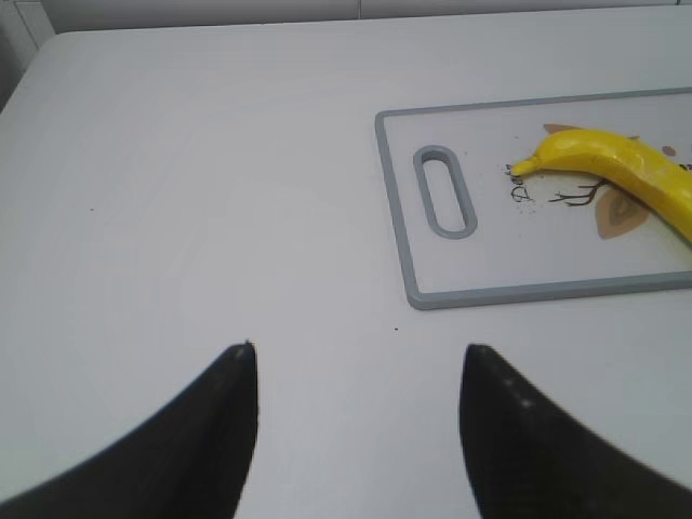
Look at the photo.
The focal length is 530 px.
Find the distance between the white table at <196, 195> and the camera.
0.470 metres from the camera.
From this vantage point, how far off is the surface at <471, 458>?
Somewhere near 0.111 metres.
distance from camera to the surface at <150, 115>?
About 0.543 metres from the camera.
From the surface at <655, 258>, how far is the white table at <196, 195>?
They're about 0.378 metres apart.
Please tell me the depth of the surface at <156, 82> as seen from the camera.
It's about 0.579 metres away.
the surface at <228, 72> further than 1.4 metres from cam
No.
